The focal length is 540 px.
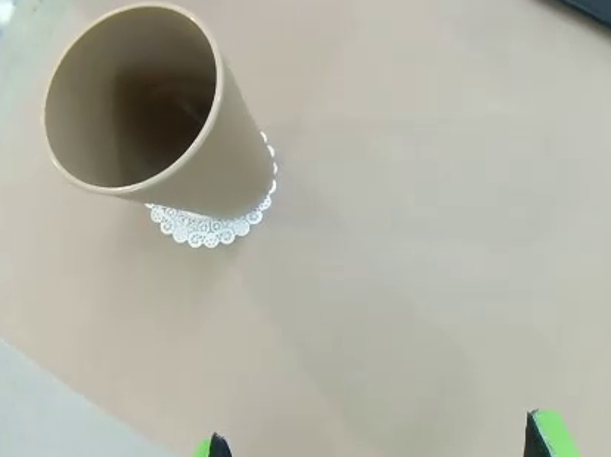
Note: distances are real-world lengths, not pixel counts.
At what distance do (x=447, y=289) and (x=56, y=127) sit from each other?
0.25 m

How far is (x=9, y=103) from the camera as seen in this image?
4.661ft

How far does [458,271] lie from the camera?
342 millimetres

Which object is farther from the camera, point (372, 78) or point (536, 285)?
point (372, 78)

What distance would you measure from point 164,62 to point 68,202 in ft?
0.58

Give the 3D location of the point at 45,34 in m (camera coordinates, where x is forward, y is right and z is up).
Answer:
(1.435, -0.797, 0.606)

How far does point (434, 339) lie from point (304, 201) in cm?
12.7

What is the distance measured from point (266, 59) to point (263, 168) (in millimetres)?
101

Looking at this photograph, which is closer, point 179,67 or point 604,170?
point 179,67

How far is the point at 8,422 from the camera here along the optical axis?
1265mm

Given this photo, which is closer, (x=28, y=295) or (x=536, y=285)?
(x=536, y=285)

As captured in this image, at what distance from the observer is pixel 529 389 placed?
0.33 m

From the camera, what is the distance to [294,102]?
370mm

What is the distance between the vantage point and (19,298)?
38.2 centimetres

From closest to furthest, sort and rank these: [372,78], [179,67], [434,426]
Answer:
[179,67] → [434,426] → [372,78]

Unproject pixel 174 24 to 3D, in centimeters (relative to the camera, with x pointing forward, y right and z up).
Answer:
(22.4, -5.9, 9.2)

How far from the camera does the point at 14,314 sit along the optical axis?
0.38 metres

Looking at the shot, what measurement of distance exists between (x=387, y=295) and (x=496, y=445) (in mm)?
129

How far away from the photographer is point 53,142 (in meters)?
0.22

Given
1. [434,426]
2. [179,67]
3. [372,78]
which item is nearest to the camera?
[179,67]

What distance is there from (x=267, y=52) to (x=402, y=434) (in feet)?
0.94

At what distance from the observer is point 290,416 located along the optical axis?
13.58 inches

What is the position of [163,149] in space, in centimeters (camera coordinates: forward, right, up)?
(33.5, -9.2, 5.2)
